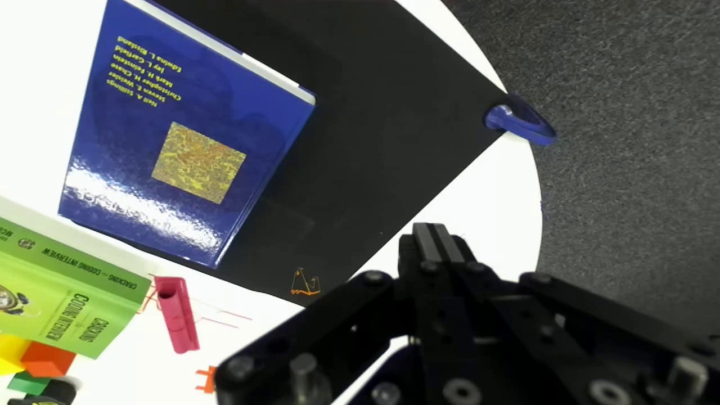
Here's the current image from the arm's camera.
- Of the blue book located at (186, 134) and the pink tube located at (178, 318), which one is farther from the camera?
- The pink tube
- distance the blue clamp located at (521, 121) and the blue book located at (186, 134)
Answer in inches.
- Around 13.6 inches
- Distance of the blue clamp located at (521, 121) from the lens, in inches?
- Around 16.3 inches
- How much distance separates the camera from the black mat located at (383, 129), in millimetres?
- Around 426 millimetres
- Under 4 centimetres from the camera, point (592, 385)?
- No
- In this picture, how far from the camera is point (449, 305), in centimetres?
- Around 9.8 centimetres
